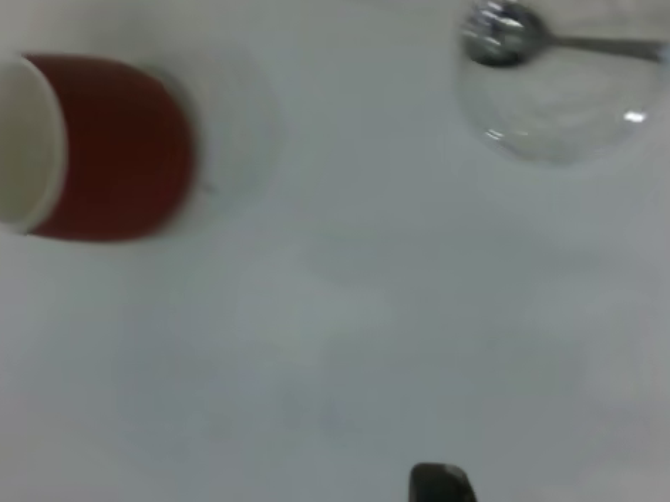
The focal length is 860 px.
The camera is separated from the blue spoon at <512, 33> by 36.9 centimeters.
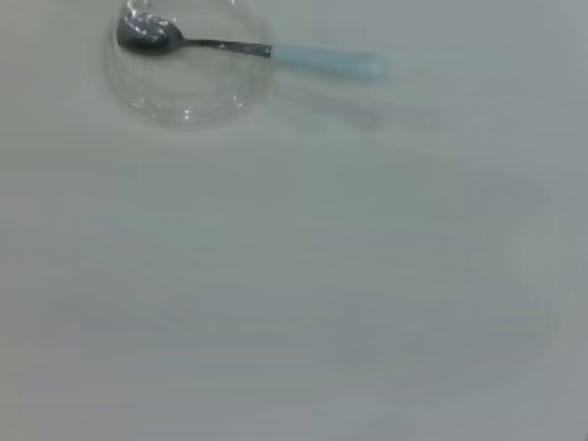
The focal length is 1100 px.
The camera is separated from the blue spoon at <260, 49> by 56.5 centimeters.
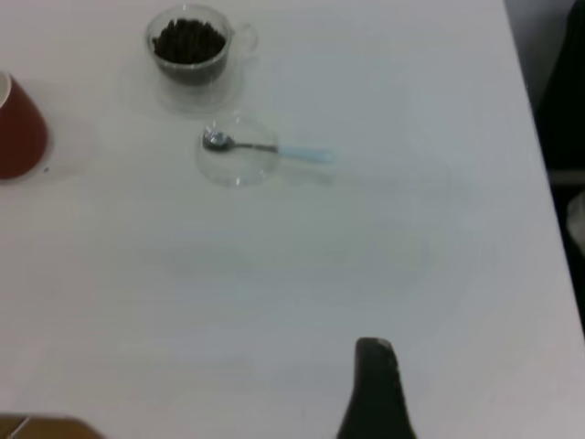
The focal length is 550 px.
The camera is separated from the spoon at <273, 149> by 57.9 centimeters.
